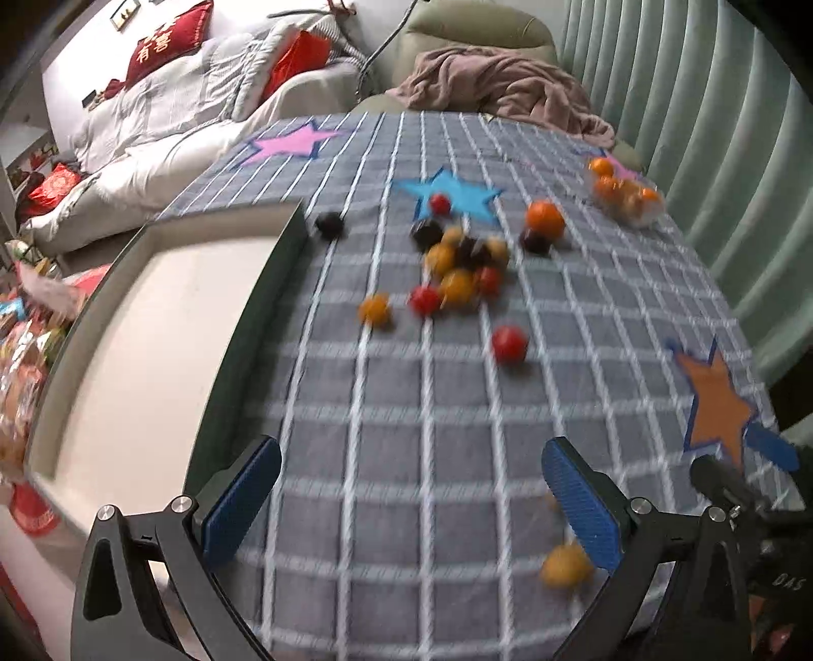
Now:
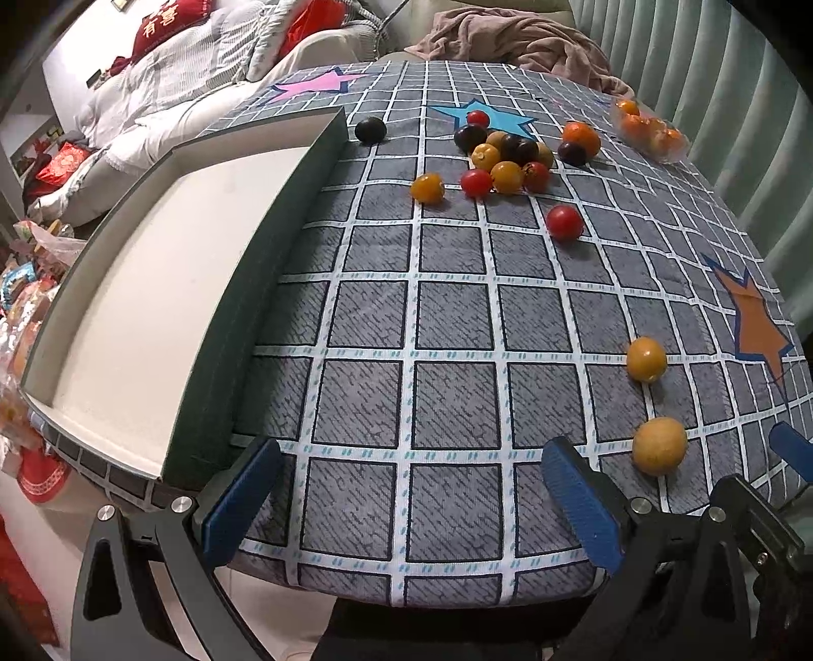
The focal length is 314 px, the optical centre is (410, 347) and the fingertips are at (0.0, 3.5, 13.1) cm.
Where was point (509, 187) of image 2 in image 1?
[458, 303]
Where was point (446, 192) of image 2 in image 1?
[394, 311]
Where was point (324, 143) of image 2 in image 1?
[283, 246]
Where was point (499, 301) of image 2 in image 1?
[431, 440]
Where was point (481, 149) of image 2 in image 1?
[435, 255]
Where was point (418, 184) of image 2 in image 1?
[366, 308]
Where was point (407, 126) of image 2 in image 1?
[367, 213]
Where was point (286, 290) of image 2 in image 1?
[248, 419]
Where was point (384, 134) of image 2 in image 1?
[343, 227]
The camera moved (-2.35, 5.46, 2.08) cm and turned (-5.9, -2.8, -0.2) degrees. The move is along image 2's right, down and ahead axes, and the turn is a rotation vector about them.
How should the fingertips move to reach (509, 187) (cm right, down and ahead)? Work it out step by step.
Match in image 1: (458, 303)
Lens distortion: too large to triangulate
Depth ≈ 17.8 cm
Right of the camera ≈ 6.5 cm
Down from the camera ≈ -10.5 cm
Offset = (right, down, depth) − fingertips = (6.5, -10.5, 17.8) − (0.0, 3.5, 13.1) = (6.5, -14.0, 4.7) cm
Would closing now pinch that exact spot? no
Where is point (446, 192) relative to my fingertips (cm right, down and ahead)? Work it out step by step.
Match in image 1: (394, 311)
Lens distortion: too large to triangulate
Depth ≈ 18.8 cm
Right of the camera ≈ 2.4 cm
Down from the camera ≈ -10.3 cm
Offset = (right, down, depth) − fingertips = (2.4, -10.3, 18.8) − (0.0, 3.5, 13.1) = (2.4, -13.8, 5.7) cm
Would closing now pinch that exact spot? no
